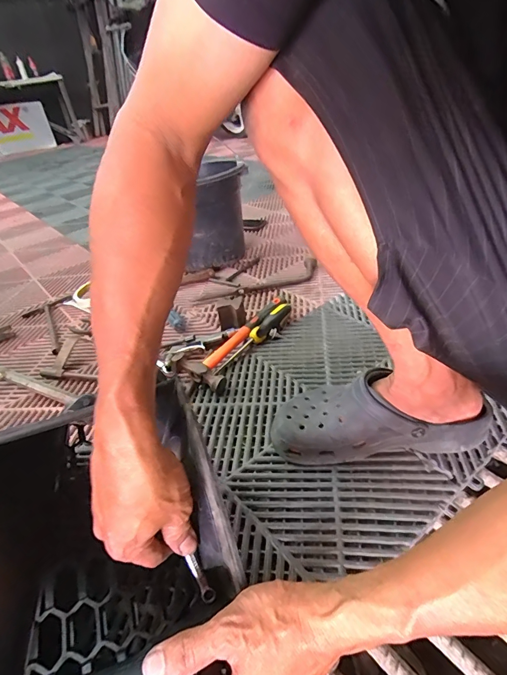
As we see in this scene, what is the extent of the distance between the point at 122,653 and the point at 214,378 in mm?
362

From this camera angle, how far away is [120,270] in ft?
0.92

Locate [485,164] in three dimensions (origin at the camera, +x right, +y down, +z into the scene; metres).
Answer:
(0.149, -0.112, 0.252)

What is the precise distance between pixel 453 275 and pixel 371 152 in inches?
4.44

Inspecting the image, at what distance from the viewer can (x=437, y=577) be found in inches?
8.95

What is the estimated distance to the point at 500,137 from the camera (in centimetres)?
24.8

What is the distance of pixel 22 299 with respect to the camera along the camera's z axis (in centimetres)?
110.5

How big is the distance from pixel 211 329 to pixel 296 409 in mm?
352

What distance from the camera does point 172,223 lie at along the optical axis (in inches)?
11.59

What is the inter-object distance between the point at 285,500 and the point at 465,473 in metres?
0.22

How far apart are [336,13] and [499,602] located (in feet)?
1.11

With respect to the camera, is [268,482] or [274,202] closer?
[268,482]

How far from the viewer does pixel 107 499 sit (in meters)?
0.30

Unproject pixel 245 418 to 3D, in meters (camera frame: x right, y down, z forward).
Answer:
(-0.012, 0.121, 0.582)

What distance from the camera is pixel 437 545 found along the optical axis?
244 millimetres

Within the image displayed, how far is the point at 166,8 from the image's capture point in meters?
0.25

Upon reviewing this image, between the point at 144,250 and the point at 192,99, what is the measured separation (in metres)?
0.10

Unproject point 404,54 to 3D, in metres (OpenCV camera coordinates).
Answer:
(0.091, -0.171, 0.237)

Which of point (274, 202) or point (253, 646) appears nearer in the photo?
point (253, 646)

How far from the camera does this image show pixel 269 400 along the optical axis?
1.979 ft

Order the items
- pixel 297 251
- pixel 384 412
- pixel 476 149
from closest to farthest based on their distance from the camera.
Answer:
pixel 476 149 < pixel 384 412 < pixel 297 251

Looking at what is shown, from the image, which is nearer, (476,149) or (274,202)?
(476,149)

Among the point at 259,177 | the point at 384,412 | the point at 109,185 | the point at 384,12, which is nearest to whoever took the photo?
the point at 384,12
